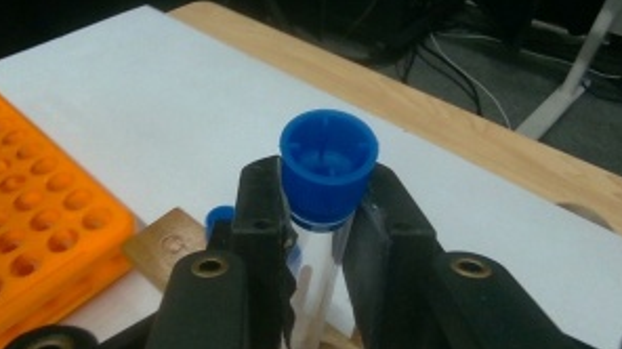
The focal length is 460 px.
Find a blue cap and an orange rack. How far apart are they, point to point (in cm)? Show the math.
Blue cap: pixel (328, 141), depth ≈ 8.0 cm
Orange rack: pixel (11, 228), depth ≈ 26.8 cm
Gap in the image plane ≈ 16.6 cm
Depth gap = 26.8 - 8.0 = 18.8 cm
Total distance = √(gap in the image plane² + depth gap²) = √(16.6² + 18.8²) = 25.1 cm
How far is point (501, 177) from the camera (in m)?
0.369
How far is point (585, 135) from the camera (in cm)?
142.5
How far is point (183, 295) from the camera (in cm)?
6.4
